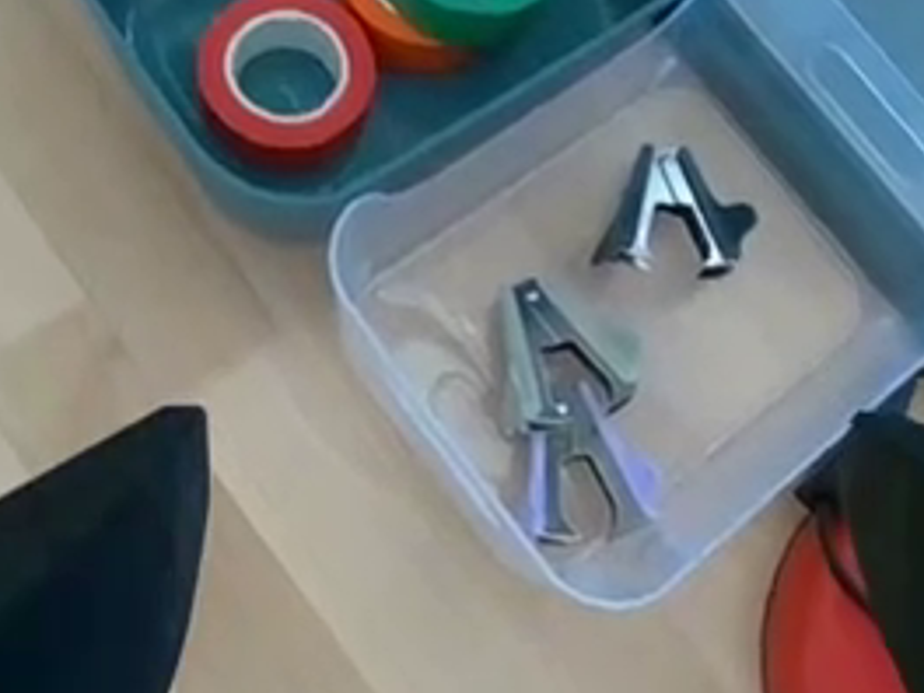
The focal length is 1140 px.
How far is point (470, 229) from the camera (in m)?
0.416
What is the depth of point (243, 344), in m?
0.390
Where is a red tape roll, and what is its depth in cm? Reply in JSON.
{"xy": [285, 19], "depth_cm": 40.3}
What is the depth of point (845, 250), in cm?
43.4
